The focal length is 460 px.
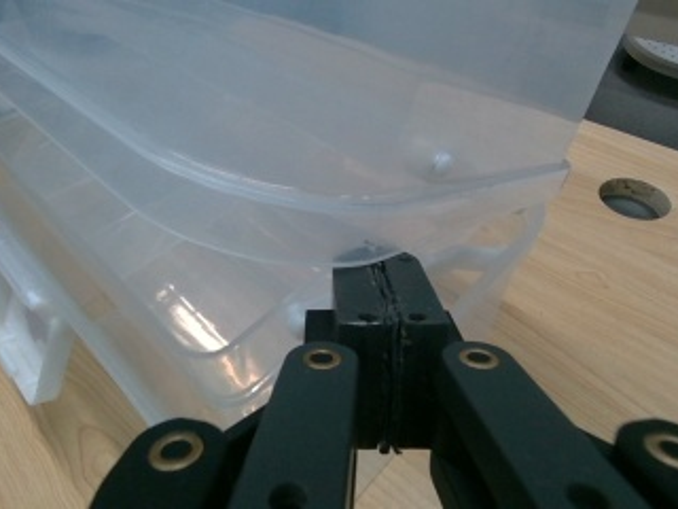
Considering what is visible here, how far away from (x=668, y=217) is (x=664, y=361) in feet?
0.431

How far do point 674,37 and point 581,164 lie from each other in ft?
3.502

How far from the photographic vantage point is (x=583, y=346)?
0.885 feet

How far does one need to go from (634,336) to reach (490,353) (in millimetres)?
250

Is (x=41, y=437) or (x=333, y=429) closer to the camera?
(x=333, y=429)

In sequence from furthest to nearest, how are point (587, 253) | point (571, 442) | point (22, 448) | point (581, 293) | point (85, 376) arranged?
point (587, 253) > point (581, 293) > point (85, 376) > point (22, 448) > point (571, 442)

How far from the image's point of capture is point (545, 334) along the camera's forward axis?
277mm

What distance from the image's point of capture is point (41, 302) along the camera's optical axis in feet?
0.628

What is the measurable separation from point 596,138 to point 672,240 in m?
0.127

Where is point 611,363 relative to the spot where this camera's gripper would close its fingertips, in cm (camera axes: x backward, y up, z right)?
(-14.9, -5.5, 14.7)

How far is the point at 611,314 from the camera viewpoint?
0.284m

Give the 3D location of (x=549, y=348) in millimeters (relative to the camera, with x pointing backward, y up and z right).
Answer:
(-270, -55, 123)

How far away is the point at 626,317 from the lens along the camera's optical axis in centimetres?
28.2

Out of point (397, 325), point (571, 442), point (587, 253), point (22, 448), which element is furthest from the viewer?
point (587, 253)

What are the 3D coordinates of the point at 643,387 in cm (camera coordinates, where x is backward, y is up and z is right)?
(-25.1, -7.2, 16.5)

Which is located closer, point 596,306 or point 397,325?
point 397,325

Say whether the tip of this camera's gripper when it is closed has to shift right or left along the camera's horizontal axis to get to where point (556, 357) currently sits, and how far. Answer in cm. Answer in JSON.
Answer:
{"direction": "right", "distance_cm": 11.8}

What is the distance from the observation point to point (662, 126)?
1.434 metres

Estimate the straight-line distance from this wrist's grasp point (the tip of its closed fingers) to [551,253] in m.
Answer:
0.252

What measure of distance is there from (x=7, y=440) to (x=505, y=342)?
28.4cm

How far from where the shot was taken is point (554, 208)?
13.86 inches

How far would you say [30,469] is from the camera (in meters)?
0.234

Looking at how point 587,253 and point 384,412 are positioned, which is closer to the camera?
point 384,412

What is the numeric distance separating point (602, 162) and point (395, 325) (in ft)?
1.253

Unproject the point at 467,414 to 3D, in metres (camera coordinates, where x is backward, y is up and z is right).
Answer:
(-0.063, -0.022, 0.017)

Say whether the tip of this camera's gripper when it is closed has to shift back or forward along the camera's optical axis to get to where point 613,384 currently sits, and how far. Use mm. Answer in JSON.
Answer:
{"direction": "forward", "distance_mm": 140}

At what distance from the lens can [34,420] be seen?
0.252 meters
